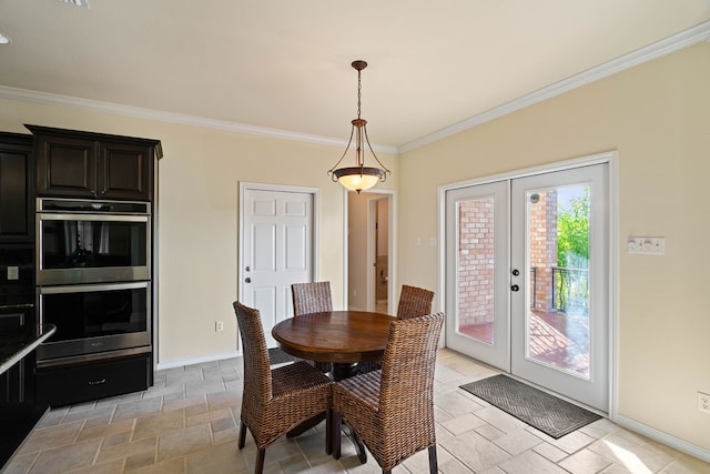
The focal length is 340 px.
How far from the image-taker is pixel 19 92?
9.93ft

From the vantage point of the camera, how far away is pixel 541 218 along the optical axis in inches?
124

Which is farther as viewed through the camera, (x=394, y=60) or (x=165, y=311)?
(x=165, y=311)

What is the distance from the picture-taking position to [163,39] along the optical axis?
226cm

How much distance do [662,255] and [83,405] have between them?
4475 mm

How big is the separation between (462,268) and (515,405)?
1573mm

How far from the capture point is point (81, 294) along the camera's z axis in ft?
9.17

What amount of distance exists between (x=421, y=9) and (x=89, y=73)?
2.60 meters

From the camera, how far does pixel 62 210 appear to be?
8.96 feet

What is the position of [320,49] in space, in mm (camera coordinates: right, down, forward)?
(-240, -1288, 2367)

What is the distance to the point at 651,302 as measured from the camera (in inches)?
93.4

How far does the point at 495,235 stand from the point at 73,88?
4144 millimetres

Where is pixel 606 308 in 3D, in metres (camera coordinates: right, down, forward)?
(1.94, 0.55, 2.66)

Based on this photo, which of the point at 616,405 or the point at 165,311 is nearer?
the point at 616,405

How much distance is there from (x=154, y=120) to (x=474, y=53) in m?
3.12

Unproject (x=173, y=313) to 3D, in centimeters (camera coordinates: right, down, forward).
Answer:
(-191, 80, 362)

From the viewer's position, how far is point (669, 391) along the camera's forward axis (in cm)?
229

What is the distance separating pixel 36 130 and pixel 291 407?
9.21ft

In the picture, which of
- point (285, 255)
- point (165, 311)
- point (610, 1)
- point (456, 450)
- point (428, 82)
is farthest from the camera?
point (285, 255)

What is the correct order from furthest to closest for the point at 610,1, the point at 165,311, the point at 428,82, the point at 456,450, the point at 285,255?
the point at 285,255 > the point at 165,311 > the point at 428,82 > the point at 456,450 > the point at 610,1

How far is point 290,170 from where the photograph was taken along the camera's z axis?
13.9ft

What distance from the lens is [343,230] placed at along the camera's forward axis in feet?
14.9
